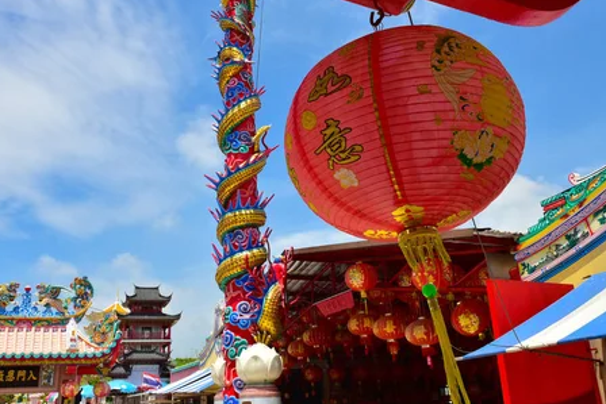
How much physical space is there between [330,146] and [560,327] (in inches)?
130

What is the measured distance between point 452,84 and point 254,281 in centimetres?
810

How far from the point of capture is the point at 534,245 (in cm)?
680

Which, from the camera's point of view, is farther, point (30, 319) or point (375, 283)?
point (30, 319)

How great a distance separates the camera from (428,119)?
2486 mm

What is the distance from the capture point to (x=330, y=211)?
2.89m

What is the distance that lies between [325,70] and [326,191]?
0.64 meters

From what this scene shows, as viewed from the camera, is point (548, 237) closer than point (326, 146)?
No

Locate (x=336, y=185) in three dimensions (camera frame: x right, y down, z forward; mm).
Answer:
(173, -85, 2696)

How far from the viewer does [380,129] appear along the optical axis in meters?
2.54

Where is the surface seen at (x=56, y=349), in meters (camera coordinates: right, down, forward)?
(-6.47, 3.86, 13.31)

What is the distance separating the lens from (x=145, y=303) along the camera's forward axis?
3976cm

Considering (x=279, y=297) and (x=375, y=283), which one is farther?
(x=279, y=297)

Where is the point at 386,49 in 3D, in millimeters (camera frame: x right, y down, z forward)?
(417, -767, 2581)

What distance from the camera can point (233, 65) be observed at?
11.5 meters

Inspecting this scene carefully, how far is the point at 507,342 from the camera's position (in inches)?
198

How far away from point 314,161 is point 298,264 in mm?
6861

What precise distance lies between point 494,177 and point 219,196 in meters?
8.63

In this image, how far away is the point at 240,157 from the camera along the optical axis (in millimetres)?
10894

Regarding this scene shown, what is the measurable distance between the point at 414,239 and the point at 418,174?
0.39 meters

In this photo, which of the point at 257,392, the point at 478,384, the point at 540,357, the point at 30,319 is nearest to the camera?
the point at 540,357

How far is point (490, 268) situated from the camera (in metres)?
7.11

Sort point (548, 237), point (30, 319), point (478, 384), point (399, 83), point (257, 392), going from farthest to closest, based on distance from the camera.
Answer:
1. point (30, 319)
2. point (478, 384)
3. point (257, 392)
4. point (548, 237)
5. point (399, 83)
